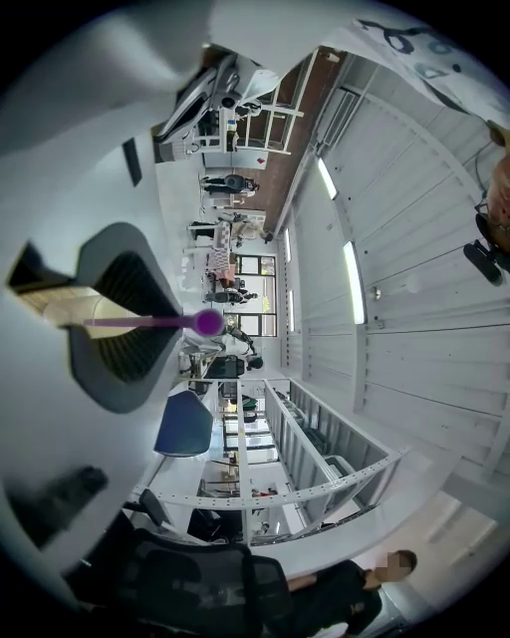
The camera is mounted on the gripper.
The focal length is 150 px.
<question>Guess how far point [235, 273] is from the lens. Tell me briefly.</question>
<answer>Around 4.50 metres.</answer>
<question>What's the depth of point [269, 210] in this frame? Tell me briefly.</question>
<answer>I'd estimate 4.76 metres.</answer>
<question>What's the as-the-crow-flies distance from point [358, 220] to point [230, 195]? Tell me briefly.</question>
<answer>That's roughly 3.79 metres.</answer>
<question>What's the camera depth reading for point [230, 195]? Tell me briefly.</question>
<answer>Roughly 3.81 metres.</answer>
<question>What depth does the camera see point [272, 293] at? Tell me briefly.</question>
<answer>4.58 metres, roughly.</answer>
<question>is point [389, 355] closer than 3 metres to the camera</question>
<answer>Yep.</answer>
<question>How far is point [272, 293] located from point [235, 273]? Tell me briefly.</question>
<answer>Estimated: 1.30 metres.</answer>
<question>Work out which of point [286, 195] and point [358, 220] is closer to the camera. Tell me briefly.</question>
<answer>That's point [358, 220].</answer>
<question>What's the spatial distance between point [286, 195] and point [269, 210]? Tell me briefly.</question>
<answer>Best guess: 0.81 metres.</answer>
